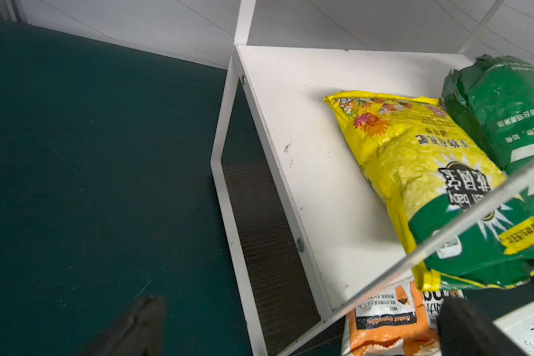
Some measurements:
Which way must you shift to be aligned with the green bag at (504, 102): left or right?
Right.
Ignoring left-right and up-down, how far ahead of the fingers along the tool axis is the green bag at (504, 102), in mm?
159 millimeters.
